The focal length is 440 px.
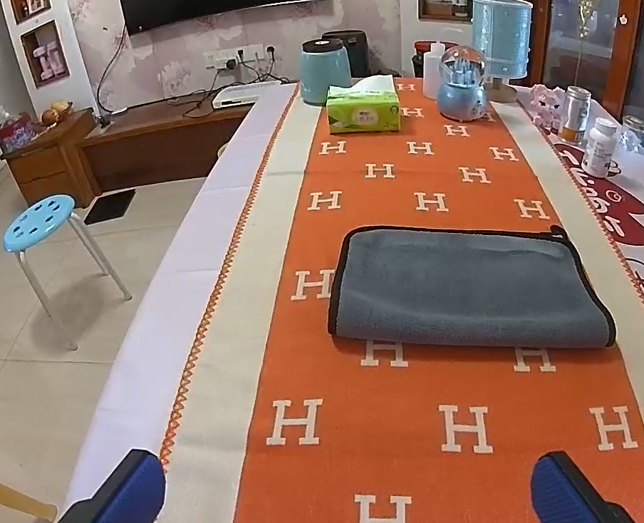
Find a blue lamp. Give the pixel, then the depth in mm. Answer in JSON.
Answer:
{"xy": [501, 39], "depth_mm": 823}

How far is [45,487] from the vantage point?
1067mm

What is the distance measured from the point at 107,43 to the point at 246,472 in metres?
2.689

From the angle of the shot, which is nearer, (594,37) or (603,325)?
(603,325)

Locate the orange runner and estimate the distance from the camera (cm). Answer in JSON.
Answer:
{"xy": [417, 454], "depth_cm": 33.4}

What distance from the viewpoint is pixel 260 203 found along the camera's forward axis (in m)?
0.650

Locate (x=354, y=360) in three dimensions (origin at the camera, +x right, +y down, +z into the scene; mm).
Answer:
(31, 95, 416)

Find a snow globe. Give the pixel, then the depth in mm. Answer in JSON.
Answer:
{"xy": [461, 83], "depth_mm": 804}

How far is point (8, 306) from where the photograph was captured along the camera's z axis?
5.796 ft

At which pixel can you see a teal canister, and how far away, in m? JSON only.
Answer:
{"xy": [324, 58], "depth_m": 0.874}

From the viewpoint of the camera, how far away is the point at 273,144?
0.810 meters

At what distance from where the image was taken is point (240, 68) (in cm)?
228.6

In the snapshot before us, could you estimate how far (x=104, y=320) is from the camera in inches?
62.92

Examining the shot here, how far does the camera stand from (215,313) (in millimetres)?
485

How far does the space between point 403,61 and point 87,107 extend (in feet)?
6.212

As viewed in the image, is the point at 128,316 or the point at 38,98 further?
the point at 38,98

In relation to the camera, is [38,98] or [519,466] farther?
[38,98]

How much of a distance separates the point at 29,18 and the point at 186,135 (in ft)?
4.630

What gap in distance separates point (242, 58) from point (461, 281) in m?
2.215

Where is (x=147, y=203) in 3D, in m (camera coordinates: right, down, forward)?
(-0.932, -0.334, 2.224)

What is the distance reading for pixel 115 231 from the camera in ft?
6.771

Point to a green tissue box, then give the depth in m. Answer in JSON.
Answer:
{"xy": [362, 110], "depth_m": 0.781}
